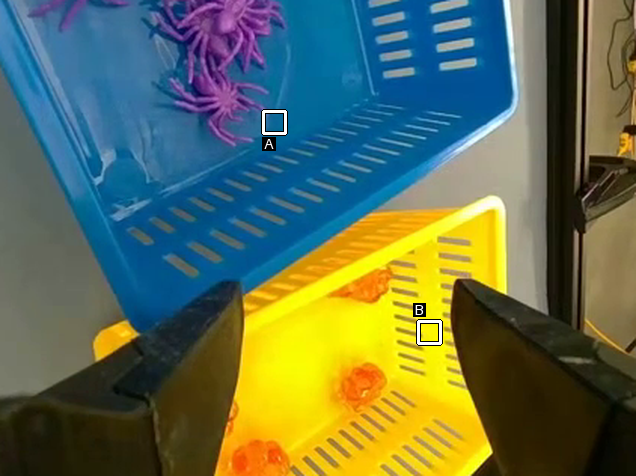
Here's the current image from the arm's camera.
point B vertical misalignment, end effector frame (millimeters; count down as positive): 67
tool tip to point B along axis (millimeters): 93
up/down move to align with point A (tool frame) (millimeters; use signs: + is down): -28
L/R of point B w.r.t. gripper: right
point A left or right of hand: left
